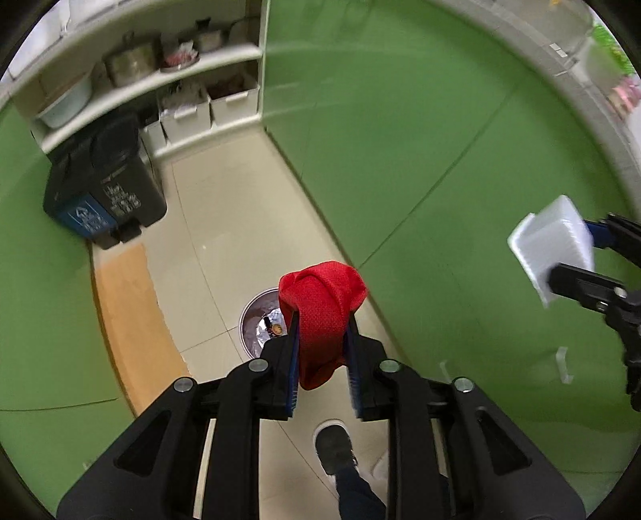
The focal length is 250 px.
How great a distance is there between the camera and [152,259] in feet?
2.482

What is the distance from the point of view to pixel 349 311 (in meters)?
0.112

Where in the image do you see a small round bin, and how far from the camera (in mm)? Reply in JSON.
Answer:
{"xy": [261, 320], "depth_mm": 671}

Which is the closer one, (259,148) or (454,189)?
(454,189)

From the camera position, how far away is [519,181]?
227 mm

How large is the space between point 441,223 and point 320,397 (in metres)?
0.621

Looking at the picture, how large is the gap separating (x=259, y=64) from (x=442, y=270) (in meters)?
0.955

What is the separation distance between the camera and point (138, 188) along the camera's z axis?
0.621 meters

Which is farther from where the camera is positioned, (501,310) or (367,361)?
(501,310)

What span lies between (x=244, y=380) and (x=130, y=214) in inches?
36.07

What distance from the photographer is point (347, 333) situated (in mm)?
101

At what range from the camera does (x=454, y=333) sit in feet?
1.571

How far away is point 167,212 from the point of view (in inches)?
32.70

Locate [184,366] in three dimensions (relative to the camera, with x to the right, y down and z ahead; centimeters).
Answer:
(-43.8, 34.8, 65.6)

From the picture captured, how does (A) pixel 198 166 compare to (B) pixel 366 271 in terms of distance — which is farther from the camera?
(A) pixel 198 166

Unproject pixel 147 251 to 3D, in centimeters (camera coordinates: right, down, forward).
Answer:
(-65.1, -3.0, 76.3)

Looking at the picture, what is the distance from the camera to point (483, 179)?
0.281 meters

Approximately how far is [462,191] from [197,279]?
0.795 m

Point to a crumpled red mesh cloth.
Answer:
[321,312]
